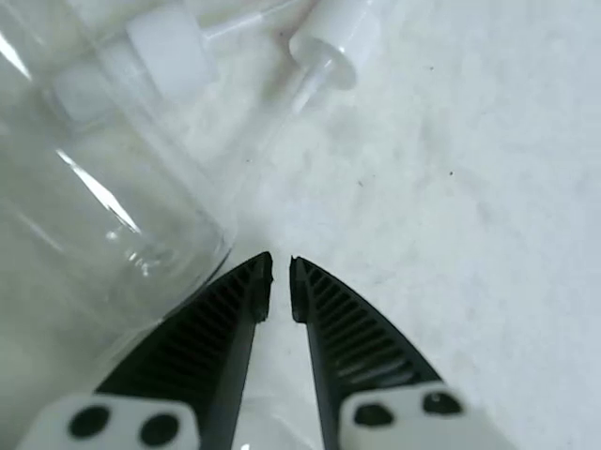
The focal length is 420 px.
Next: the spot at pixel (30,116) or the spot at pixel (115,392), which is closer to the camera?
(a) the spot at pixel (115,392)
(b) the spot at pixel (30,116)
(a)
Next: the spot at pixel (30,124) or the spot at pixel (171,429), which is closer to the camera?
(a) the spot at pixel (30,124)
(b) the spot at pixel (171,429)
(b)
Next: the spot at pixel (374,371) or the spot at pixel (322,285), which is closer to the camera?
(a) the spot at pixel (322,285)
(b) the spot at pixel (374,371)
(b)
Report the depth value at the spot at pixel (180,337).
(a) 9.9 cm
(b) 4.7 cm
(c) 6.8 cm
(d) 14.3 cm
(a)
From the spot at pixel (322,285), how far is the spot at pixel (171,429)?
(a) 2.6 cm
(b) 1.2 cm
(c) 5.5 cm
(d) 11.8 cm
(c)
